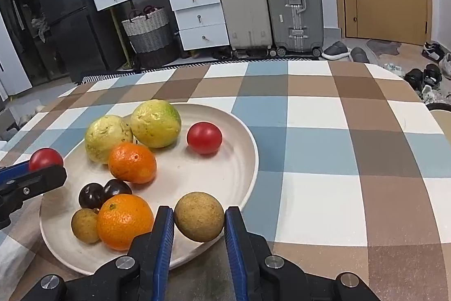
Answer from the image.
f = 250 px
Suppose a depth sensor's output is colored so far things are bright and near things are dark. Which of the small brown round fruit located at (198,211) or the smaller red tomato located at (203,137) shows up brighter? -> the smaller red tomato
Which side of the small brown round fruit located at (198,211) is the orange located at (125,217) on, right or left? -> left
If the gripper were directly over the smaller red tomato located at (203,137) but should be over the orange located at (125,217), which way should it shift to correct the error, right or left? -> left
